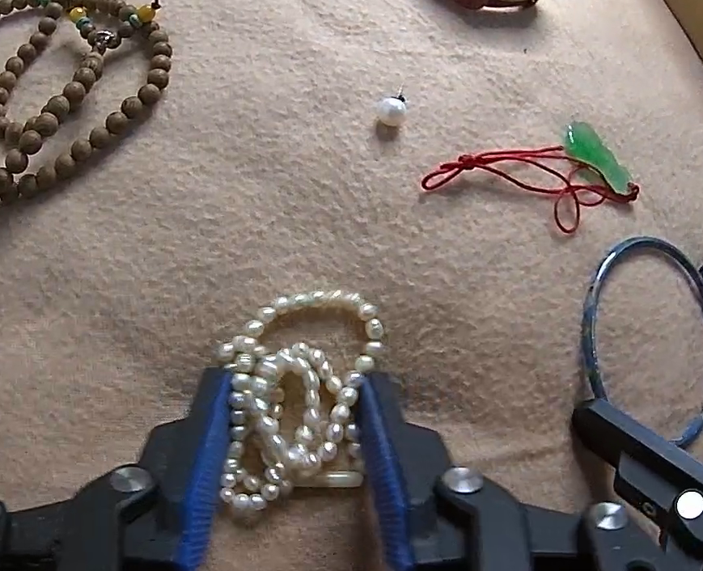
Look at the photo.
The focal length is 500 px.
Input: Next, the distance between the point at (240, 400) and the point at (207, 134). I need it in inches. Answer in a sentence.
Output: It comes to 3.0 inches.
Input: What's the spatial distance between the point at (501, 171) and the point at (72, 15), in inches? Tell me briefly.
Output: About 5.9 inches.
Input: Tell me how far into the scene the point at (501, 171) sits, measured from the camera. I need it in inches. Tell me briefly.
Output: Somewhere near 5.8 inches.
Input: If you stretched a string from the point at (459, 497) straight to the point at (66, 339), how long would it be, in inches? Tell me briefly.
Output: Close to 3.9 inches.
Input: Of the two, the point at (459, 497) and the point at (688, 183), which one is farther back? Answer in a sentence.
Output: The point at (688, 183) is further away.
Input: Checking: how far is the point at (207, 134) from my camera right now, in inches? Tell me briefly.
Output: Depth: 5.3 inches.
